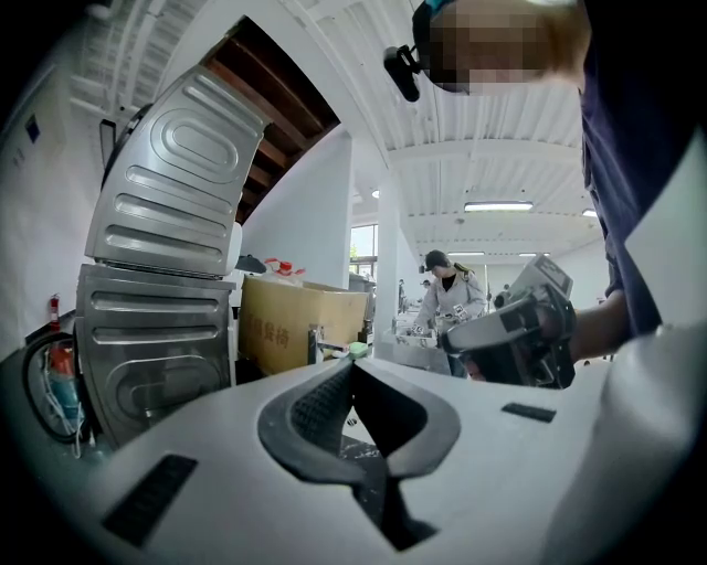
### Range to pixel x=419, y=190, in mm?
2594 millimeters.

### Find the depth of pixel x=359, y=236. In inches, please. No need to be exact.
170 inches.

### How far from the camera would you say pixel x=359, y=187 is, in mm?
2662 millimeters.

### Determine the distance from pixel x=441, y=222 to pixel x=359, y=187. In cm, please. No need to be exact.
217 centimeters.

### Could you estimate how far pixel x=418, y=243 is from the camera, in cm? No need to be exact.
494 centimeters.

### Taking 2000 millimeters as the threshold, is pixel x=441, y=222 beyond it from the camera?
Yep.

